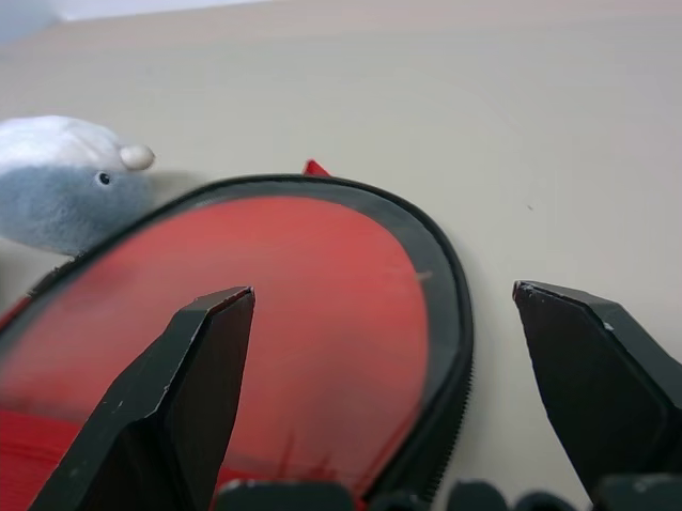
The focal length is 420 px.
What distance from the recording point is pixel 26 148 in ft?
0.673

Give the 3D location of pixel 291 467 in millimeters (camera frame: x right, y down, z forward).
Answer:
(-14, 58, 114)

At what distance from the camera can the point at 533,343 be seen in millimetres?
94

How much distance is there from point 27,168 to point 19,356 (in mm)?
90

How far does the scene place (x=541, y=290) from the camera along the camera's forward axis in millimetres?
94

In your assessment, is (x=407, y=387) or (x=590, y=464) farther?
(x=407, y=387)

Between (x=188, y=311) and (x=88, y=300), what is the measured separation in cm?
14.7

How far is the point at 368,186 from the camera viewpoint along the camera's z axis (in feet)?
0.690

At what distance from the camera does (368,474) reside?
10.9cm

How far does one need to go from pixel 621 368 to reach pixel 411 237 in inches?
4.54

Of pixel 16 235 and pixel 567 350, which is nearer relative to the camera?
pixel 567 350

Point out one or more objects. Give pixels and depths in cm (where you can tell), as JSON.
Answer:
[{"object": "zip", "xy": [453, 372]}, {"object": "small grey-white plush toy", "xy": [57, 185], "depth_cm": 20.8}]

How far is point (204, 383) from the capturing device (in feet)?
0.230

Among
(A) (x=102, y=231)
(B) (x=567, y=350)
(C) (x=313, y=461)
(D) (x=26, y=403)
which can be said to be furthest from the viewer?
(A) (x=102, y=231)

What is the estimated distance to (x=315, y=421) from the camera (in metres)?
0.119

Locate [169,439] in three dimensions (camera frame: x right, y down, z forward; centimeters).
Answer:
(-2.4, 2.6, 5.9)

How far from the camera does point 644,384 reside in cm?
6.2

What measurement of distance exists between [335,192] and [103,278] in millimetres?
121
